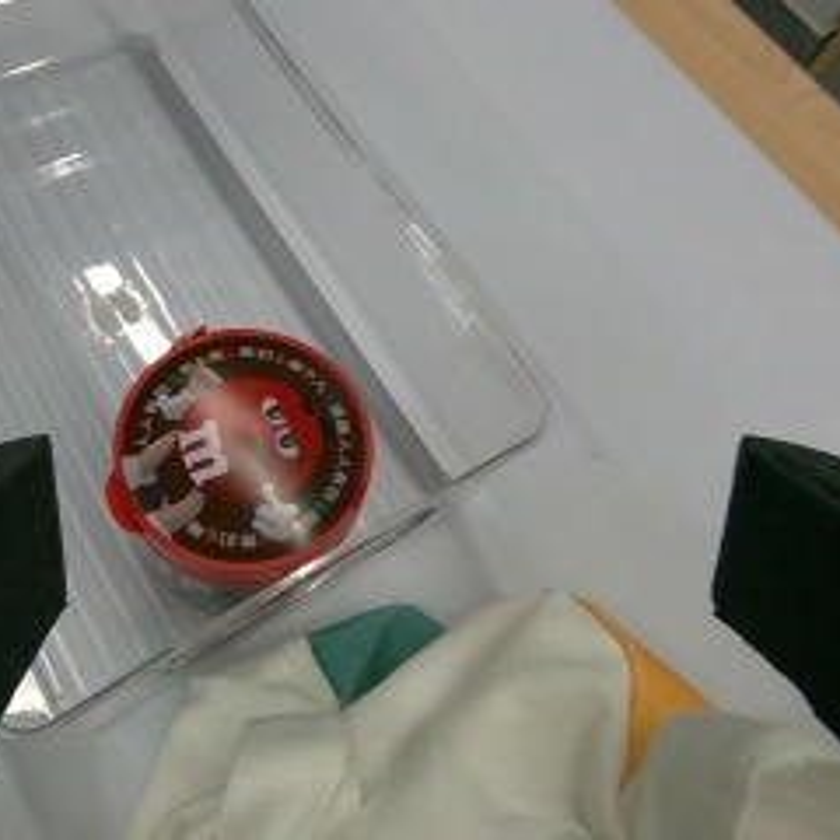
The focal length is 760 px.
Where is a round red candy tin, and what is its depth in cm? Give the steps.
Pixel: (239, 477)
Opposite edges: (149, 539), (339, 368)
Span in pixels = sqrt((339 - 149)^2 + (539 - 368)^2) = 256 px
Physical span ≈ 6.4 cm
Distance from the camera = focal length * physical span / span in pixels = 760 * 6.4 / 256 = 19.0 cm
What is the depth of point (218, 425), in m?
0.185
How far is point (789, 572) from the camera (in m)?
0.085
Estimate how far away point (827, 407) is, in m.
0.307
